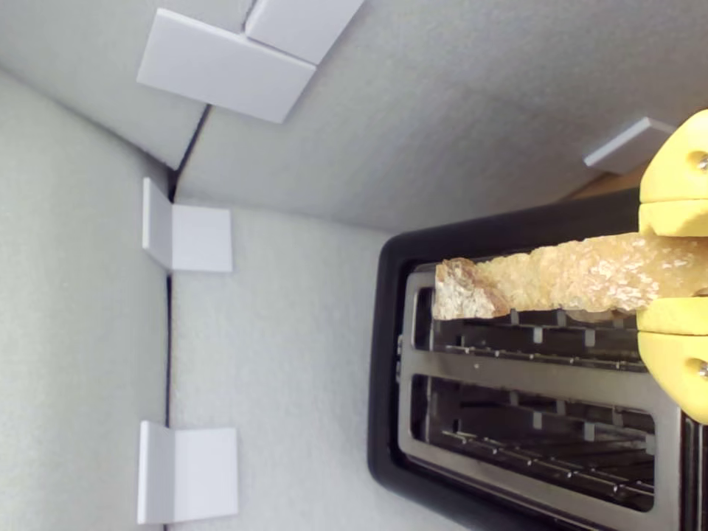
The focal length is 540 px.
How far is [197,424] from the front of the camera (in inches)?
18.83

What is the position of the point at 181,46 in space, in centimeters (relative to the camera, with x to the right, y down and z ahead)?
(-12.3, -15.6, 39.8)

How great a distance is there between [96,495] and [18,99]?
28.6cm

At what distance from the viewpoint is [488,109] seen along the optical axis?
1.635 ft

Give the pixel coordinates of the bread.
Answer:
(594, 279)

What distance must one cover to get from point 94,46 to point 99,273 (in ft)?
0.541

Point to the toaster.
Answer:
(541, 365)

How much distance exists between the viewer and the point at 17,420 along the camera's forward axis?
0.329 meters

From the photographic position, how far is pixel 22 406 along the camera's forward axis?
1.097 ft

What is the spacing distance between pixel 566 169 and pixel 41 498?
552 millimetres

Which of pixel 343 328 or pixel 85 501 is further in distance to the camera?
pixel 343 328

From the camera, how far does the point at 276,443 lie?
50.6 centimetres

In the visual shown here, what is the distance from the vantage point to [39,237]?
381 millimetres

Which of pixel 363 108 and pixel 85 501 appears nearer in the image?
pixel 85 501

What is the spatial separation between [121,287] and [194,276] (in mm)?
94

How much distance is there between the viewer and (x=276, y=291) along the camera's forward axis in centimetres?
57.2

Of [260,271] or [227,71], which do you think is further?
[260,271]

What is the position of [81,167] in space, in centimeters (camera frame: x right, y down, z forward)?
(-21.6, -7.7, 43.7)

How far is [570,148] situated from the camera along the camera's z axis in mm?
564
